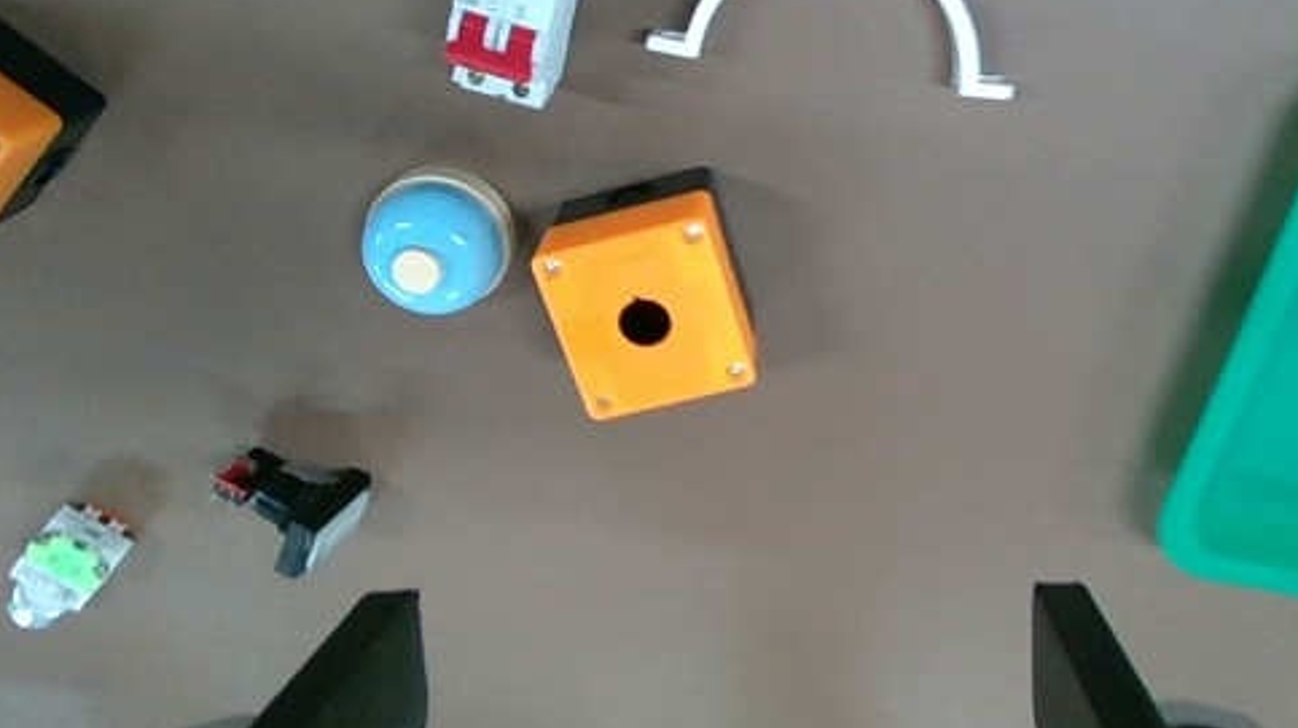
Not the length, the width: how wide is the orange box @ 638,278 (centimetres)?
7.6 centimeters

